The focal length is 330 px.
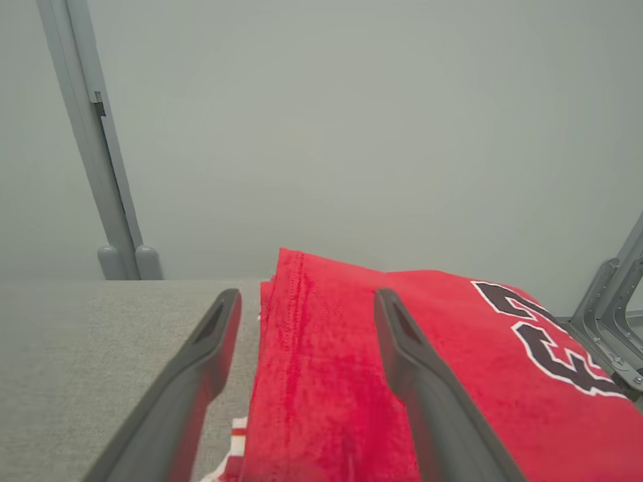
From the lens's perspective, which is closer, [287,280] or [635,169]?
[287,280]

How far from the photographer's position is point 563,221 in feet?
2.263

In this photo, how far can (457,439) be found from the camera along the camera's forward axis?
0.061 metres

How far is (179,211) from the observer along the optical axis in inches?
23.33

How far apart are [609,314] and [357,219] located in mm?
628

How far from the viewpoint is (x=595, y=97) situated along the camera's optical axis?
582mm

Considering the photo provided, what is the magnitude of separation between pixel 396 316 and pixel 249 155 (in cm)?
52.0

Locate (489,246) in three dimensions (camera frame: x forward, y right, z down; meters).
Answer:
(0.697, 0.341, 0.011)

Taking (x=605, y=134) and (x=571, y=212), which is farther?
(x=571, y=212)

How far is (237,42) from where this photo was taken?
491 mm

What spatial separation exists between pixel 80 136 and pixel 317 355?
0.575 meters

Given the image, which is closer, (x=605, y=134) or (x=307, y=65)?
(x=307, y=65)

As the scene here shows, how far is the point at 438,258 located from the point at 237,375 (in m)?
0.577

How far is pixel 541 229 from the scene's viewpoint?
0.692 metres

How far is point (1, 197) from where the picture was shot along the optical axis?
1.749 ft

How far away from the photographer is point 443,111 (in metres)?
0.568

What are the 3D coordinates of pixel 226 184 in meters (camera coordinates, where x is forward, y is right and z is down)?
(0.580, -0.167, -0.099)

